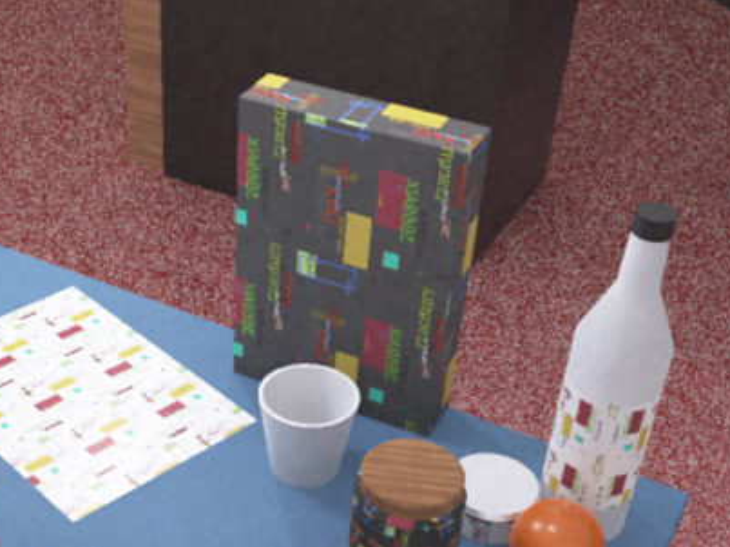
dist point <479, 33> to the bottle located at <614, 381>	167.7cm.
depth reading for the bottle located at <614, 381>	96.4cm.
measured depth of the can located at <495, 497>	104.4cm.
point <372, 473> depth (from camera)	94.0cm.
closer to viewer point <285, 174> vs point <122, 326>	Point <285, 174>.
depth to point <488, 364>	252.6cm.
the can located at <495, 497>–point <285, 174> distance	32.9cm.
